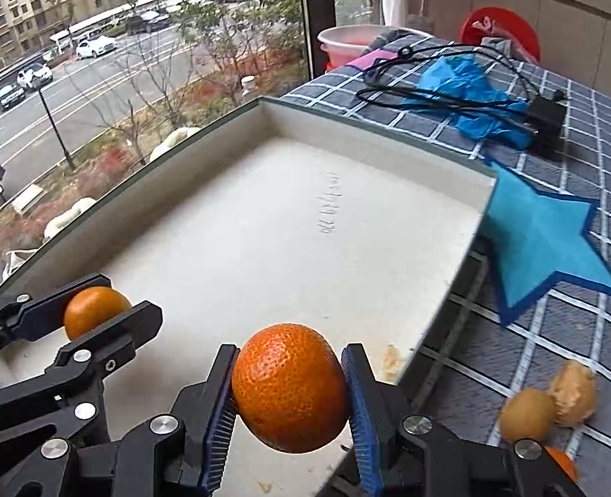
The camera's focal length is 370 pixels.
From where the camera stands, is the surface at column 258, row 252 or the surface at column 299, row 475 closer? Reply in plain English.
In the depth comparison of the surface at column 258, row 252 and the surface at column 299, row 475, the closer one is the surface at column 299, row 475.
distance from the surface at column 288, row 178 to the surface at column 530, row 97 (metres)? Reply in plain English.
The actual distance between the surface at column 288, row 178 and the surface at column 530, row 97 is close to 0.350 m.
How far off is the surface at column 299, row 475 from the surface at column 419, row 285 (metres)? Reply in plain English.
From the surface at column 419, row 285 to the surface at column 299, row 475 it is 0.118 m.
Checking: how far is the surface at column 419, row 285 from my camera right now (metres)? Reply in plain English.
The image puts the surface at column 419, row 285 at a depth of 0.200 m.
